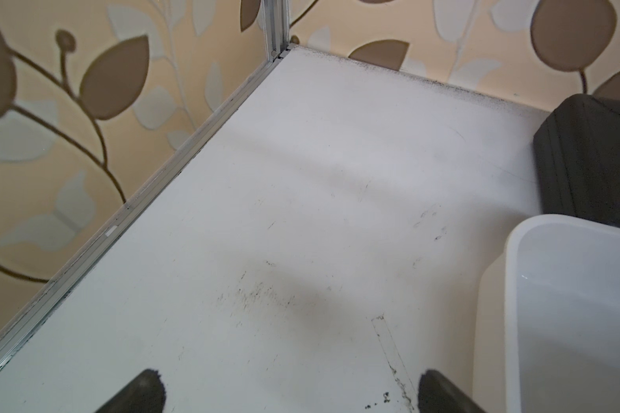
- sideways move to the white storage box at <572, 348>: Right 24.0 cm
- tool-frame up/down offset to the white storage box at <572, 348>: Down 9.5 cm
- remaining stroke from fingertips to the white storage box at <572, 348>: 9.8 cm
